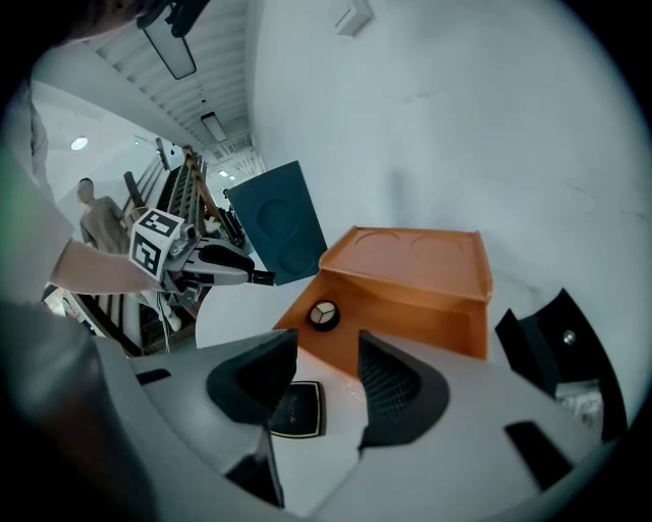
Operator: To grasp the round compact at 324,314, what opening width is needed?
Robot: 4.6cm.
